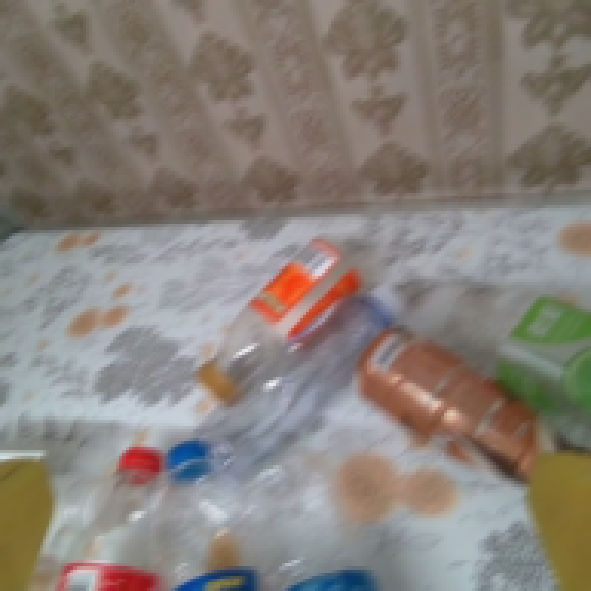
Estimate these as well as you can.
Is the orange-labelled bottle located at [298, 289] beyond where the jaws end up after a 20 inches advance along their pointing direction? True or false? False
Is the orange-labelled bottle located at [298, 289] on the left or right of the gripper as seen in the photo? right
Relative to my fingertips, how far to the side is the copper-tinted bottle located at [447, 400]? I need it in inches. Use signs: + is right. +3.8
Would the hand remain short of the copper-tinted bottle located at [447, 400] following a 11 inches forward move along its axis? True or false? False
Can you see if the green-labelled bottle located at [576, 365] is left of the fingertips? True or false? False
